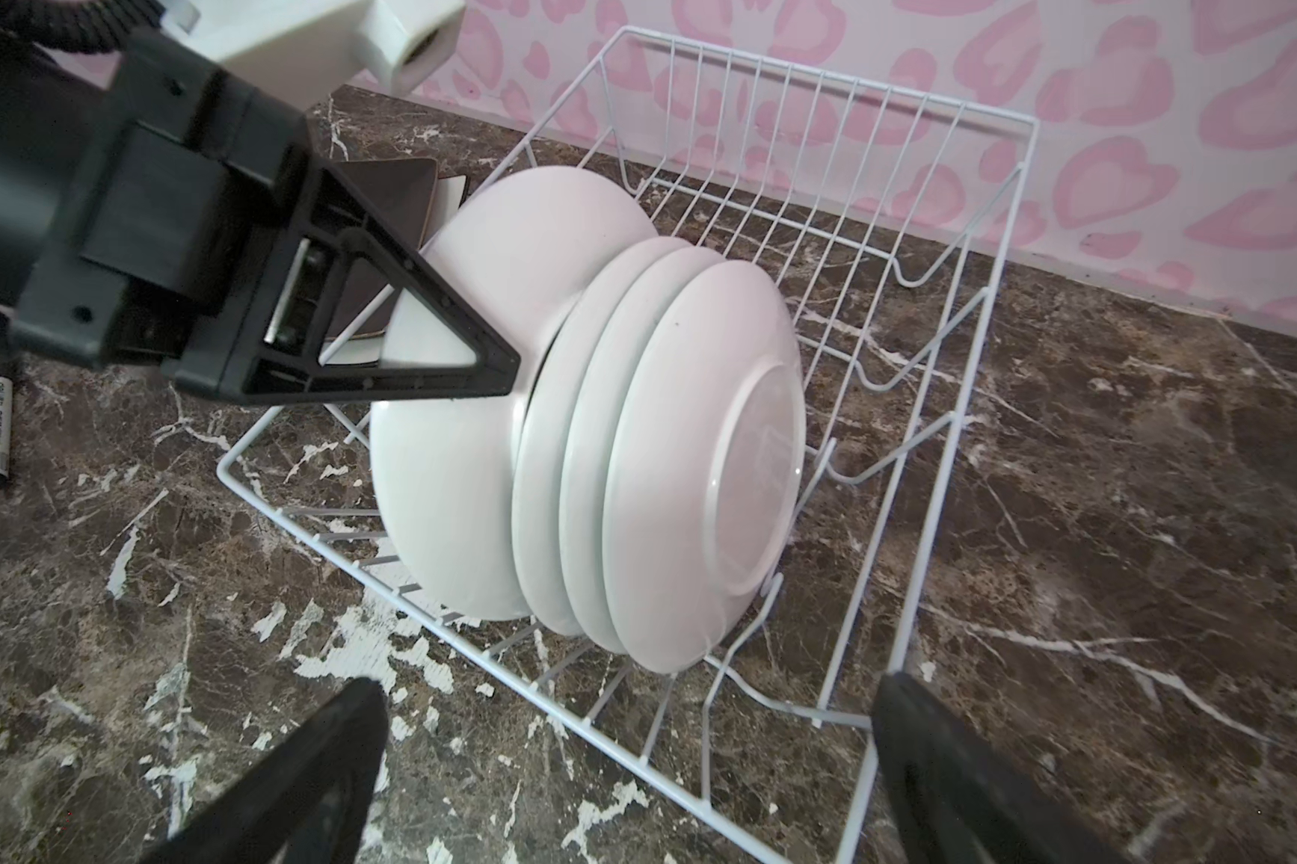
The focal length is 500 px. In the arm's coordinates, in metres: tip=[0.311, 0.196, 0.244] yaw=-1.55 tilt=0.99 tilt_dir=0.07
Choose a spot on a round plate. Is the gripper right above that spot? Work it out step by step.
Round plate: pixel (706, 460)
Going straight down, the gripper lands at: (650, 720)
Offset right in the picture ≈ 0.030 m
Offset up in the picture ≈ 0.086 m
Picture right, in the arm's axes = (cos(yaw), sin(yaw)) = (cos(-1.55), sin(-1.55)) = (0.021, -1.000)
Picture up, in the arm's axes = (-sin(yaw), cos(yaw)) = (1.000, 0.021)
Move = offset right × picture right + offset up × picture up = 0.030 × (0.021, -1.000) + 0.086 × (1.000, 0.021) = (0.087, -0.028) m
New position = tip + move = (0.311, 0.196) + (0.087, -0.028) = (0.398, 0.168) m
Length of the move = √(0.087² + (-0.028)²) = 0.091 m
Lined up (within 0.02 m)? 0.091 ≥ 0.02, so no
